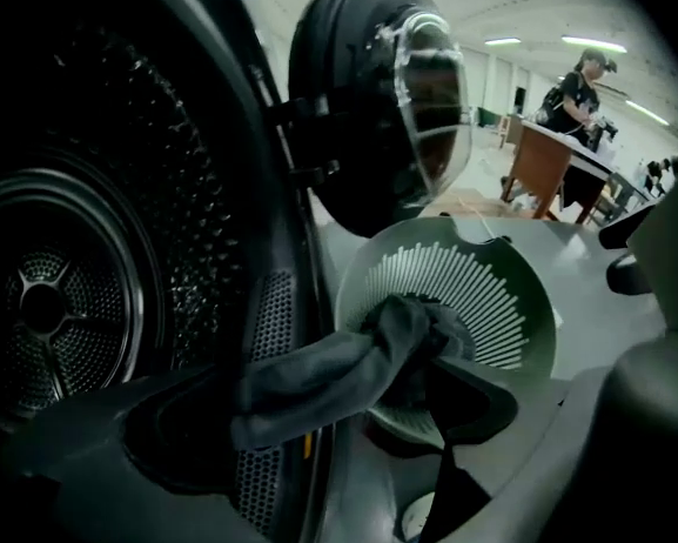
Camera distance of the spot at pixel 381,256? Maybe 0.338 m.
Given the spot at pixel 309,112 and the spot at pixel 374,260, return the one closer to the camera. Pretty sure it's the spot at pixel 309,112.
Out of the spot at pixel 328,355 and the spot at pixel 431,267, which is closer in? The spot at pixel 328,355, by the look of it.
